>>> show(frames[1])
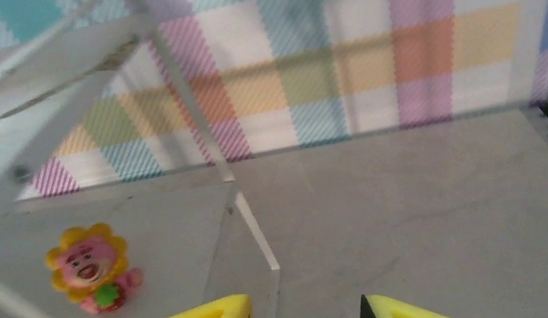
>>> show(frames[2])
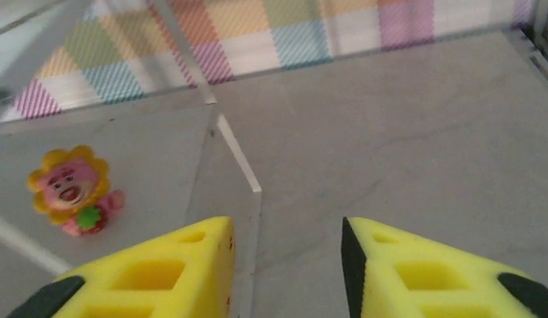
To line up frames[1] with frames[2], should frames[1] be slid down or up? up
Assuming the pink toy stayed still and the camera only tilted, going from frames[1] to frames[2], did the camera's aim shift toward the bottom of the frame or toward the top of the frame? toward the bottom of the frame
